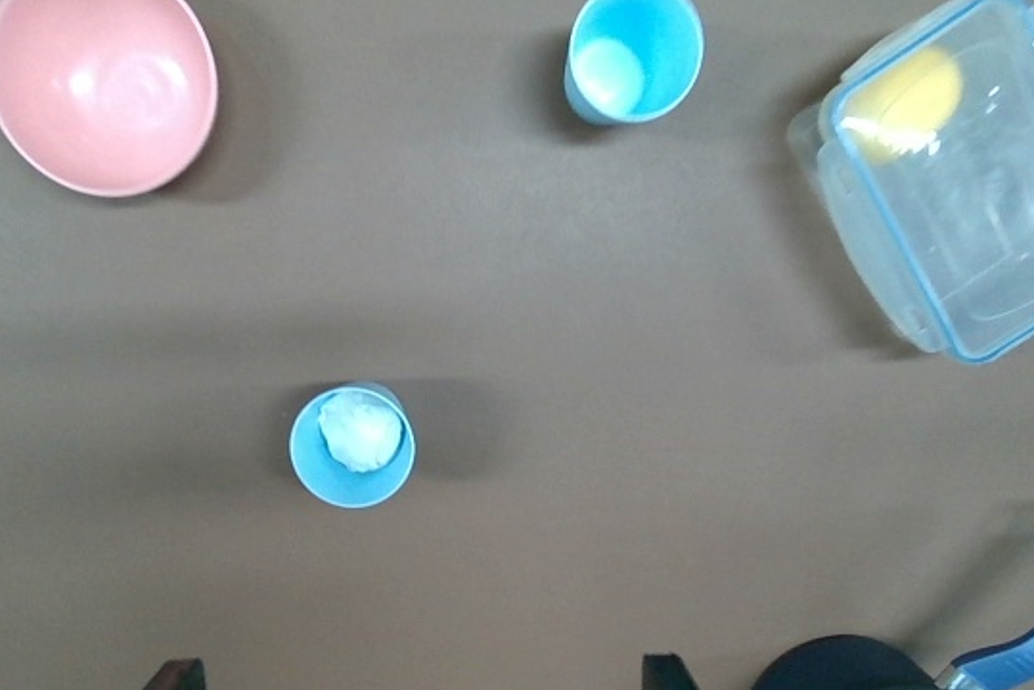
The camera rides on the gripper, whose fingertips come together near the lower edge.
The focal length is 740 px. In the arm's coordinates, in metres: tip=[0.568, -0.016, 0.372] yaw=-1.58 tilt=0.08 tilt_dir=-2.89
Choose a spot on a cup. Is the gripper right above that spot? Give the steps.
Cup: at (638, 39)
Spot straight below the gripper: (444, 379)
Offset right in the image ≈ 0.129 m
Offset up in the image ≈ 0.224 m
Image right, in the arm's axes = (cos(yaw), sin(yaw)) = (cos(-1.58), sin(-1.58)) = (-0.009, -1.000)
Image up, in the arm's axes = (-sin(yaw), cos(yaw)) = (1.000, -0.009)
Move = offset right × image right + offset up × image up = 0.129 × (-0.009, -1.000) + 0.224 × (1.000, -0.009) = (0.223, -0.131) m
Goal = tip + move = (0.568, -0.016) + (0.223, -0.131) = (0.791, -0.147) m
Length of the move = √(0.223² + (-0.131)²) = 0.259 m
Lined up (within 0.02 m)? 0.259 ≥ 0.02, so no
